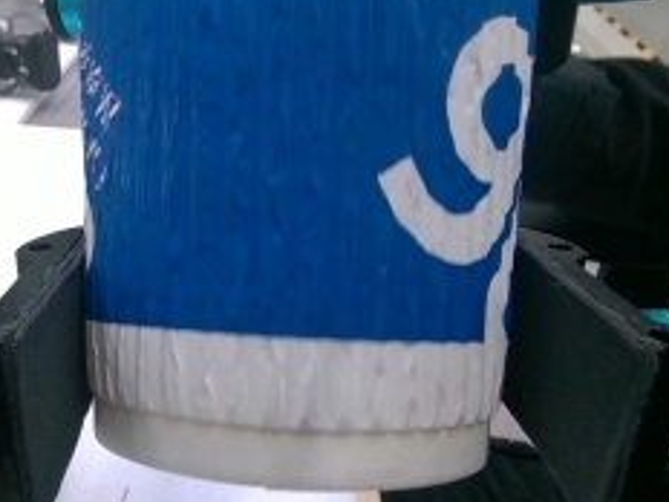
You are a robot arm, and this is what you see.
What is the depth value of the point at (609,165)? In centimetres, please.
Approx. 35.6 centimetres.
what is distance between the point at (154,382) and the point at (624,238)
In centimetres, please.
Approx. 37.8 centimetres.
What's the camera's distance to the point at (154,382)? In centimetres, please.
Approx. 7.8 centimetres.
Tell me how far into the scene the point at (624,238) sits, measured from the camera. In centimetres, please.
Approx. 40.2 centimetres.
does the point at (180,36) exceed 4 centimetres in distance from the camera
Yes.
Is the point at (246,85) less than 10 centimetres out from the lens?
Yes.
